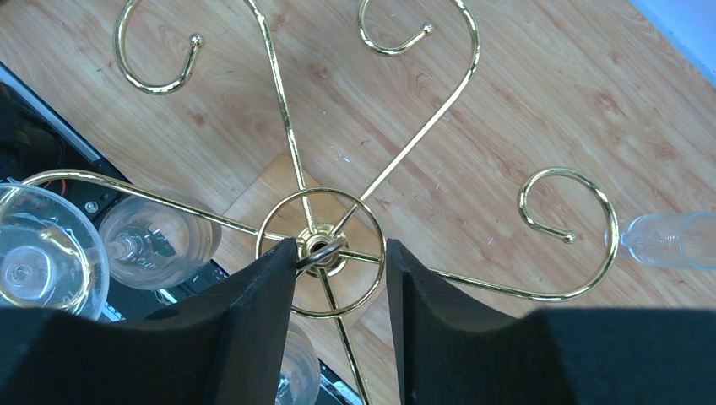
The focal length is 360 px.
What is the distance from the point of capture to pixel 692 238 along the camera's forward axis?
1.348ft

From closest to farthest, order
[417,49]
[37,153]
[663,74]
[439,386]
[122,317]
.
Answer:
[439,386], [37,153], [122,317], [417,49], [663,74]

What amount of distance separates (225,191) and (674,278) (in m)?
0.652

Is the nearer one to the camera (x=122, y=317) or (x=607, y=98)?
(x=122, y=317)

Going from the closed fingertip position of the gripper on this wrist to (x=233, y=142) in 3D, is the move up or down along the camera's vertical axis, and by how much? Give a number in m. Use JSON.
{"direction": "up", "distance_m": 0.095}

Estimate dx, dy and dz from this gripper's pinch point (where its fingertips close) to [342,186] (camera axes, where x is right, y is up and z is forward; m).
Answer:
(-0.010, 0.037, 0.333)

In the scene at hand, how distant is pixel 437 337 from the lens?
6.5cm

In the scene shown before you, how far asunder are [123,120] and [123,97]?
0.097ft

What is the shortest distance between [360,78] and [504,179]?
0.805 ft

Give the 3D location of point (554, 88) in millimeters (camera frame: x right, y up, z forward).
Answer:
(294, 165, 531)

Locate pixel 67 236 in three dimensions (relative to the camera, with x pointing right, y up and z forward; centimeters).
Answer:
(-11.2, -1.4, 14.0)

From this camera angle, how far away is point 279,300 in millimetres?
122

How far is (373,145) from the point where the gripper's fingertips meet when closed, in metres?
0.357

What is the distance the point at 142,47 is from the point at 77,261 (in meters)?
0.430

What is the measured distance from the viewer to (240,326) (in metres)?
0.082

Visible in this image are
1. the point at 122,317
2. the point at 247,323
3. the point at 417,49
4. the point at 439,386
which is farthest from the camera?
the point at 417,49

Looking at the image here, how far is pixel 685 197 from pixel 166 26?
0.781m

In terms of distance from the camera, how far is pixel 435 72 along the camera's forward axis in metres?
0.510

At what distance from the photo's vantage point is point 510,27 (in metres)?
0.530

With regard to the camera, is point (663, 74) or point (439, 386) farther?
point (663, 74)

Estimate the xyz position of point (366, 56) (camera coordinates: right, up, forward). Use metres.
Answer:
(0.017, 0.199, 0.500)

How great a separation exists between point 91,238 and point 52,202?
2.2 centimetres

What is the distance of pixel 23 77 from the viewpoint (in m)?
0.445

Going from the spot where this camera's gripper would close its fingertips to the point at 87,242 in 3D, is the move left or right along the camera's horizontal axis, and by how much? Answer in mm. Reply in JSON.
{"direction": "left", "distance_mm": 98}

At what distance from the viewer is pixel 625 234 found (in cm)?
51.2

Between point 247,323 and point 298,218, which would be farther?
point 298,218

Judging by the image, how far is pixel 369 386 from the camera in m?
0.466
